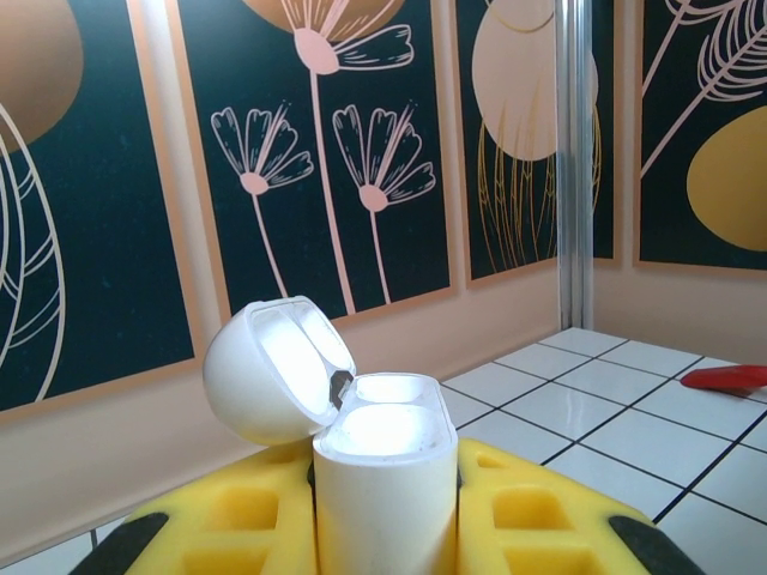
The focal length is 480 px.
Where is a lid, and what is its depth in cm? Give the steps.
Location: (278, 368)
Opposite edges: (236, 313), (315, 432)
Size in the image = sqrt((315 - 236)**2 + (432 - 313)**2) = 143 px
Actual size ~ 2.5 cm
Depth = focal length * actual size / size in the image = 480 * 2.5 / 143 = 8.4 cm
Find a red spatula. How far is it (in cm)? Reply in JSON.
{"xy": [738, 376], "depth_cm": 51.8}
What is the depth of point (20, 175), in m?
0.378
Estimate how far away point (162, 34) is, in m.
0.422
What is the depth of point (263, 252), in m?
0.504
